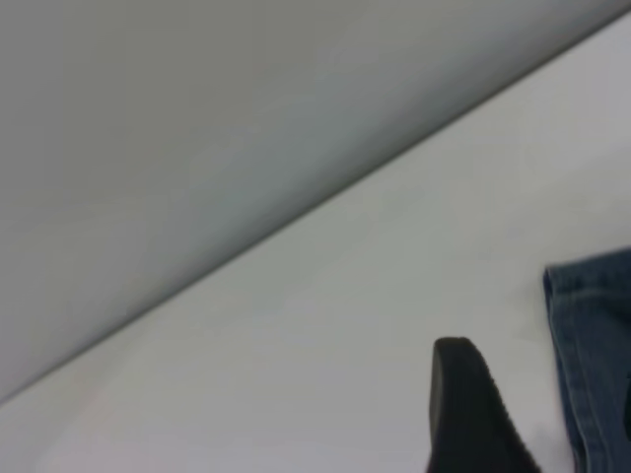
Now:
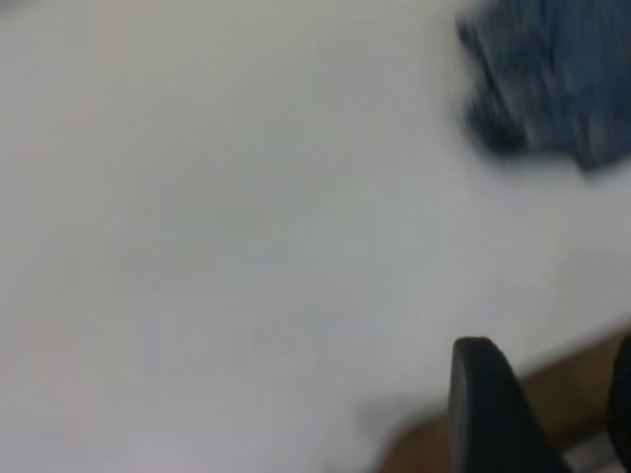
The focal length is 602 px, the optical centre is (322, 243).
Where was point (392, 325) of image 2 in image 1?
out of view
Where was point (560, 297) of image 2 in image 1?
out of view
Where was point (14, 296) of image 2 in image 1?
out of view
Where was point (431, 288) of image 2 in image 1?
out of view
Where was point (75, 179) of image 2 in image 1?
out of view
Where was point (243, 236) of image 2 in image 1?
out of view
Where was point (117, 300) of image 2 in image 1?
out of view
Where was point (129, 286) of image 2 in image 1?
out of view
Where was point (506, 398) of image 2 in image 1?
on the gripper
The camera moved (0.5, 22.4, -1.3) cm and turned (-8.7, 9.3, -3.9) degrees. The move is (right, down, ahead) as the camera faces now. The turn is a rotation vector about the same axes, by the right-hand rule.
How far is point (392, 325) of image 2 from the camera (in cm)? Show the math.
In image 1: out of view, so can't triangulate
Estimated depth: about 45.1 cm
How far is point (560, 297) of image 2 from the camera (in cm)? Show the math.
In image 1: out of view, so can't triangulate
Estimated depth: about 43.5 cm
